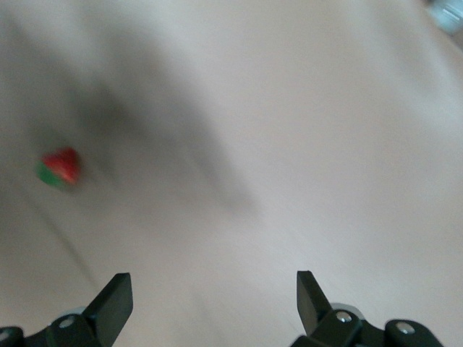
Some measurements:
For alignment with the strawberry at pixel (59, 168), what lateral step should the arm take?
Roughly 15.2 cm left for the strawberry at pixel (59, 168).
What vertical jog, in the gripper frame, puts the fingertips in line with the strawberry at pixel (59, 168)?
Target offset 5.4 cm up.
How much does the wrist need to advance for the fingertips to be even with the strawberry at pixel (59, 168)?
10.7 cm more.
